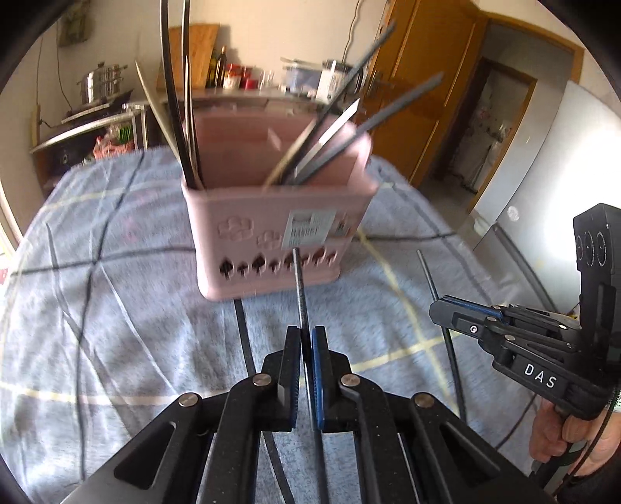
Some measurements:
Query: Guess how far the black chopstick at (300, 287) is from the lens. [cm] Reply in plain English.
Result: The black chopstick at (300, 287) is at a depth of 14.6 centimetres.
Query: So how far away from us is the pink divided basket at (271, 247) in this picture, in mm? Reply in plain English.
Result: The distance between the lens and the pink divided basket at (271, 247) is 186 millimetres.
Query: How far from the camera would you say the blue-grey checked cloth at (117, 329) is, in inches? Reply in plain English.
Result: The estimated depth of the blue-grey checked cloth at (117, 329) from the camera is 6.1 inches.
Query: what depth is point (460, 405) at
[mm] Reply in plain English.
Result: The distance from the camera to point (460, 405) is 176 millimetres.
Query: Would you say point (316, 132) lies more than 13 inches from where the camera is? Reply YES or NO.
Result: NO
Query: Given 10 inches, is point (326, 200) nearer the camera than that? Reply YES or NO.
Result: YES
